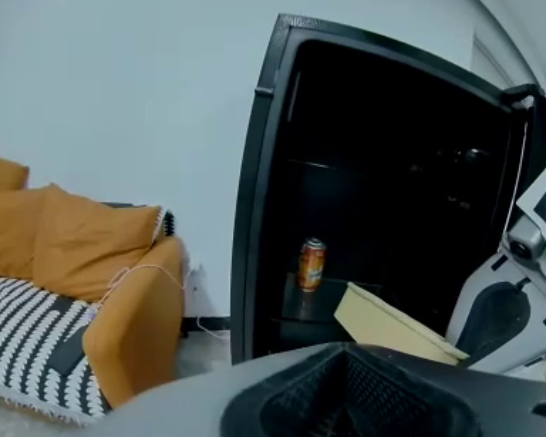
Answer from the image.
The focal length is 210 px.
### which of pixel (x=515, y=346) and pixel (x=241, y=60) does the camera see from farther away
pixel (x=241, y=60)

### How do pixel (x=512, y=154) and pixel (x=155, y=269) compare, which is closer to the camera?
pixel (x=512, y=154)

### Tell me the distance between pixel (x=504, y=256) and pixel (x=442, y=73). Give it in inches. Round it.
9

### How far do you reckon pixel (x=178, y=373) is from pixel (x=155, y=269)? Give it in inches. Round it.
21

### Is pixel (x=442, y=73) located more distant from the camera compared to pixel (x=178, y=373)?
no

